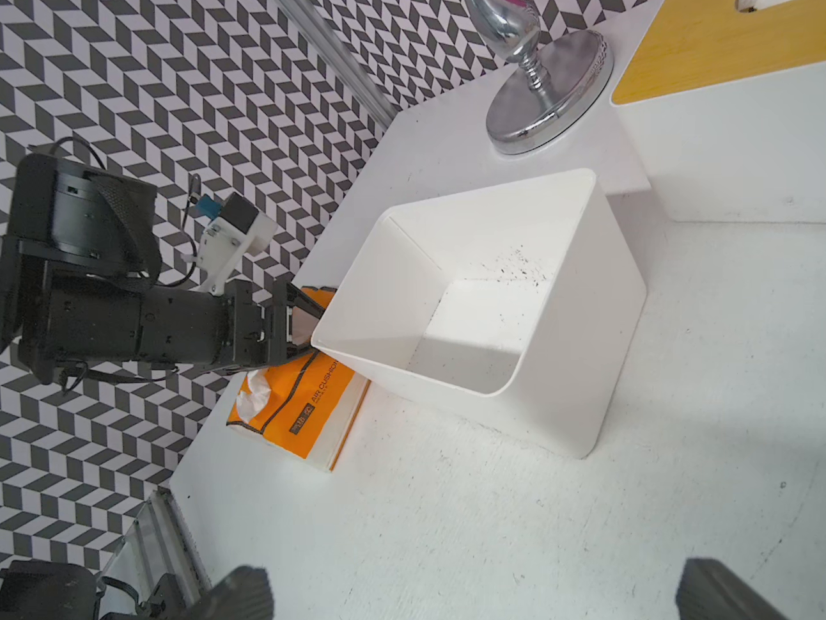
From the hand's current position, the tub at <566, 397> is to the right.
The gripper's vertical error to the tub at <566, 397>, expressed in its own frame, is 40 millimeters down.
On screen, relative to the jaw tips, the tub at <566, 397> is higher.
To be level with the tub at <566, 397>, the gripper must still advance 122 millimeters.
